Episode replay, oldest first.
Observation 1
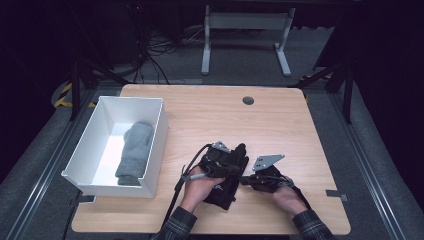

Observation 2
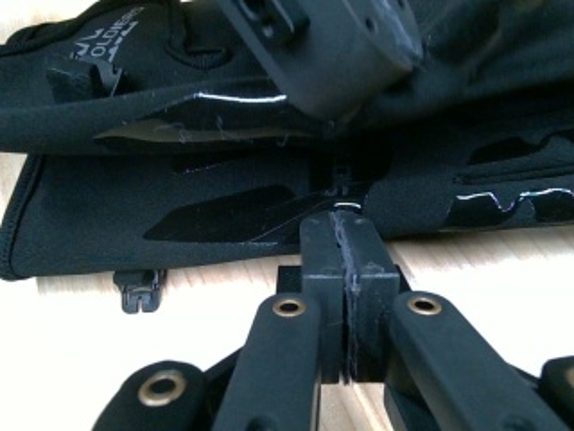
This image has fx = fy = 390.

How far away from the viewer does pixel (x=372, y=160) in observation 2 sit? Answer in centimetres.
approx. 11.8 centimeters
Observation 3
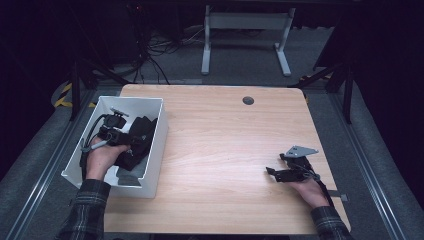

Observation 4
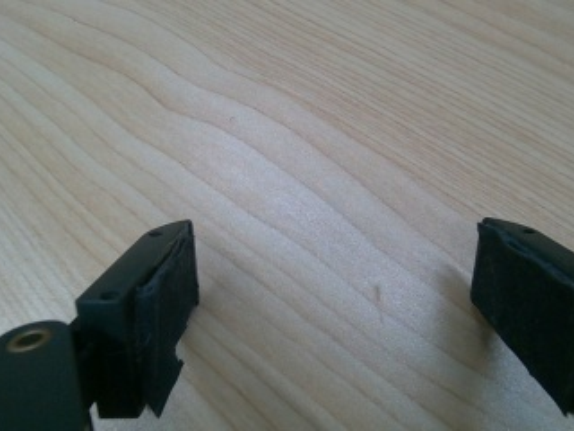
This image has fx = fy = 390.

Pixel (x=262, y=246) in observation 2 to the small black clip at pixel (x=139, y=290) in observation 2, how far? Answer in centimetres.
approx. 4.8 centimeters
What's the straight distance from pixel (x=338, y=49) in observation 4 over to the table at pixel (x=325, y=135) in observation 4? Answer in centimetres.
approx. 4.5 centimeters
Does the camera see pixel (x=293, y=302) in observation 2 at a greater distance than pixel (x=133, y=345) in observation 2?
no
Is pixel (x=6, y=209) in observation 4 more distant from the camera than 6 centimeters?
yes
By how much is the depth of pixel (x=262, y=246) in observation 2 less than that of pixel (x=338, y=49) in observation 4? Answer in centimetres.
4.2 centimeters
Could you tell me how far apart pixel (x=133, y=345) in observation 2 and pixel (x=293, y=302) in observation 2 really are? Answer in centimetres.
approx. 7.9 centimeters
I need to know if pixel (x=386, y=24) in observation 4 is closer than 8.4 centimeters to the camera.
no
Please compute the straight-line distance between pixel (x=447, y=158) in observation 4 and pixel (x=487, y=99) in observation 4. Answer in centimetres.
approx. 3.3 centimeters
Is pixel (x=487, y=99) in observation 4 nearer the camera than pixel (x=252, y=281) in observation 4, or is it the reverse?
pixel (x=252, y=281) in observation 4
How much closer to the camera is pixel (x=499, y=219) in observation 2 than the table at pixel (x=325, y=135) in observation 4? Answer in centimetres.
3.0 centimeters
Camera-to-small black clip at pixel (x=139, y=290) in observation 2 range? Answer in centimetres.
approx. 12.9 centimeters
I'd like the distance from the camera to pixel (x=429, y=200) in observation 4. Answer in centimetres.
approx. 11.8 centimeters
